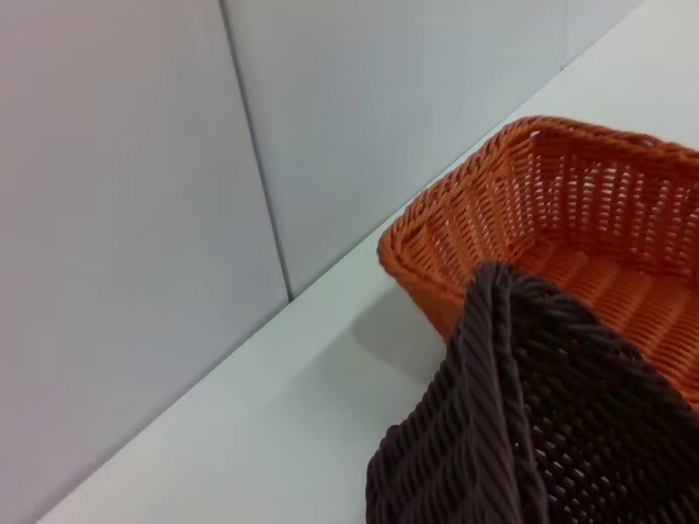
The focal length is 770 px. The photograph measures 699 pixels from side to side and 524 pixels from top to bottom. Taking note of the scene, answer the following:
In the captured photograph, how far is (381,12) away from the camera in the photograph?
570 mm

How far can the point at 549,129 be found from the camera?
1.981 feet

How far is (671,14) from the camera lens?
3.031 ft

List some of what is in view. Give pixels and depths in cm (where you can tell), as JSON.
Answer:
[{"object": "brown basket", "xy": [556, 471]}, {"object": "orange basket", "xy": [606, 216], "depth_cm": 59.3}]

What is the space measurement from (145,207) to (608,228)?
0.345m

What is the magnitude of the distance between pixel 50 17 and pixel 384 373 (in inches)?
11.74

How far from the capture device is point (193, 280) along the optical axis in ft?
1.670

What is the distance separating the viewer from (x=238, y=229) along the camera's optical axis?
1.728 ft

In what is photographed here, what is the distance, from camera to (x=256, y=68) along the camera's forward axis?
488mm

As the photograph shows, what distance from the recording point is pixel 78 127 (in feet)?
1.317

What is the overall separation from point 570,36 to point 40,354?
644mm

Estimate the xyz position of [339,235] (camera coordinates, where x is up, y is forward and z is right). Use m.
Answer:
(0.021, 0.631, -0.008)

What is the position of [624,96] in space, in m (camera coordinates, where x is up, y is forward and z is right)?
(0.167, 0.799, 0.277)

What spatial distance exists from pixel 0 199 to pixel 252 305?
8.83 inches

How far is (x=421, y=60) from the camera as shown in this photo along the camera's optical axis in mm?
636
